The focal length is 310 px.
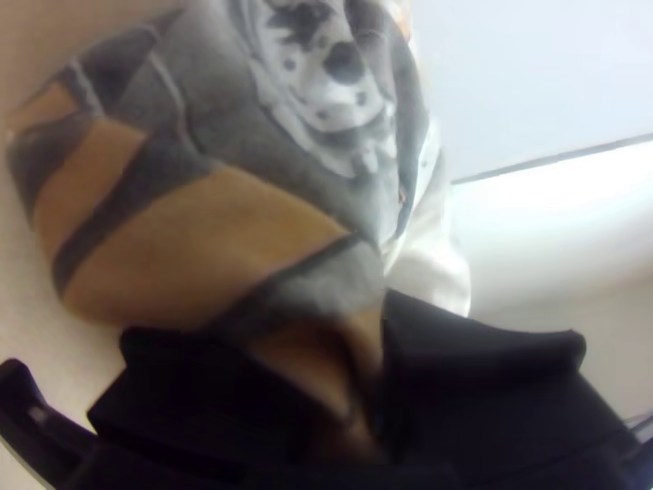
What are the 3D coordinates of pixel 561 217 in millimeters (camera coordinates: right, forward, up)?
(588, 619, 53)

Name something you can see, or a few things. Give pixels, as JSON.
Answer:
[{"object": "t-shirt", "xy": [219, 226]}]

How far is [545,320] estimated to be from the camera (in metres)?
1.107

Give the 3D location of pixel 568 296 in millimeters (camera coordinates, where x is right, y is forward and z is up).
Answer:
(1031, 1041, -260)

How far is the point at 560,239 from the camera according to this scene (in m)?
0.698

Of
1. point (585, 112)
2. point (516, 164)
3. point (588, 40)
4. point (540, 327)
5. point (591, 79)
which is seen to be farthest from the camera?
point (540, 327)

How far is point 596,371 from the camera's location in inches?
34.04

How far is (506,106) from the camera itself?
407 millimetres

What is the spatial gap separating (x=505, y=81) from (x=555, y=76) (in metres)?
0.087

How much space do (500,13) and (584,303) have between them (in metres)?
1.295

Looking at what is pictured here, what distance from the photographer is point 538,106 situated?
0.385 meters

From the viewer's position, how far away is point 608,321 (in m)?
0.894

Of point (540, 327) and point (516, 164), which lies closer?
point (516, 164)

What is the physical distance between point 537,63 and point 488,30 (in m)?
0.096

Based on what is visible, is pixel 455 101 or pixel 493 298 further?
pixel 493 298

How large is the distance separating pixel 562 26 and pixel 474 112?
0.215m

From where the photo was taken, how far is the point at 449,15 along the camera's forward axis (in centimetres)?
30.1

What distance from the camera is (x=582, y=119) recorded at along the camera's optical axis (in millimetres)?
371
